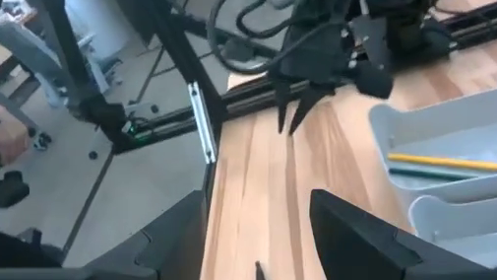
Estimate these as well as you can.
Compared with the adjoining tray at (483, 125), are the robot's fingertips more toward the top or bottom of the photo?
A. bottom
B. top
A

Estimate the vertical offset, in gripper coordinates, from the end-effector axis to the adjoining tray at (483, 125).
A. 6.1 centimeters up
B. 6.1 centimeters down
B

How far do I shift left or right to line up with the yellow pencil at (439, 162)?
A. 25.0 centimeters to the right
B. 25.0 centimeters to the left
A

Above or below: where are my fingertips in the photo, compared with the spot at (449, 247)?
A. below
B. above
B

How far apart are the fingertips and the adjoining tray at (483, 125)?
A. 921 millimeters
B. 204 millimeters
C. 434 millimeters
C

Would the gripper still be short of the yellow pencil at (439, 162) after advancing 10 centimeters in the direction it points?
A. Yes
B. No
A

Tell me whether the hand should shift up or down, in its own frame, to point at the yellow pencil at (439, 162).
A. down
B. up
A

